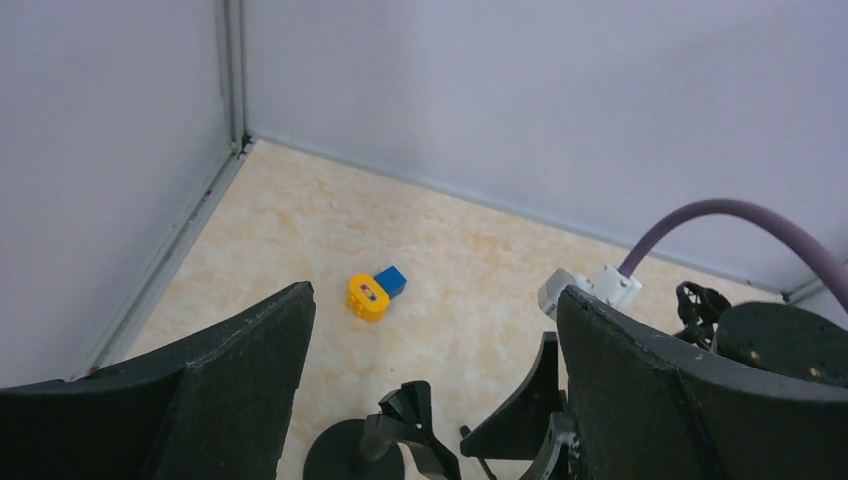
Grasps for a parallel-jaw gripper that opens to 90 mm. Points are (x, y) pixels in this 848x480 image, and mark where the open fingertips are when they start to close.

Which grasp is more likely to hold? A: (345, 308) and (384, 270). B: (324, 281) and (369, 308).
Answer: A

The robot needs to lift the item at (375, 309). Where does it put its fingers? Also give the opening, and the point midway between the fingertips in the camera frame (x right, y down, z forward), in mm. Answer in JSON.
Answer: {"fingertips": [[344, 281], [399, 306]], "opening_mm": 86, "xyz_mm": [-84, 76, 614]}

